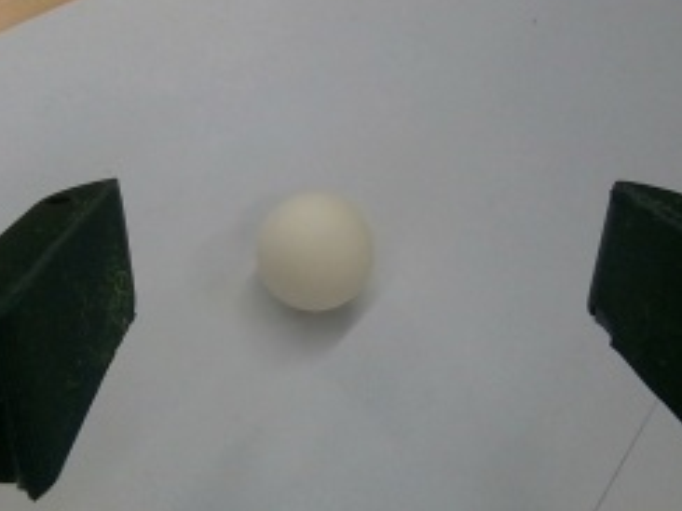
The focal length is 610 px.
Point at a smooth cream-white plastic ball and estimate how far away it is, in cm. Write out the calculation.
Location: (314, 235)
Endpoints: (315, 194), (315, 311)
Span in the image = 311 − 194 = 117 px
Real span ≈ 3.8 cm
Depth = focal length × real span / span in the image = 610 × 3.8 / 117 = 19.8 cm
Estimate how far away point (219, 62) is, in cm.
27.5
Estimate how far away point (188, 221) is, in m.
0.228
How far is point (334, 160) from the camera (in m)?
0.257
